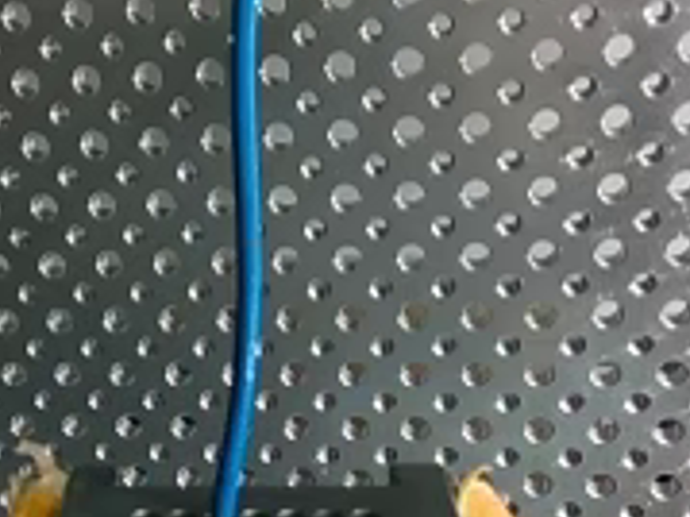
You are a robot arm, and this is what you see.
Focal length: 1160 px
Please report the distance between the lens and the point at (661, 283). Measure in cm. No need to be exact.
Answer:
I'd estimate 37 cm.
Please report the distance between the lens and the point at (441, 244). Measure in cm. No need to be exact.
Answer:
I'd estimate 37 cm.
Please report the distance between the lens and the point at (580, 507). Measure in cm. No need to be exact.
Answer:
I'd estimate 39 cm.
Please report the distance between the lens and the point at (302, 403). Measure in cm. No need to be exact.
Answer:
I'd estimate 39 cm.
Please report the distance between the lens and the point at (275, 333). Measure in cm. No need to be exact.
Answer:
I'd estimate 38 cm.
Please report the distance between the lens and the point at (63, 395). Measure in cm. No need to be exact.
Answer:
I'd estimate 40 cm.
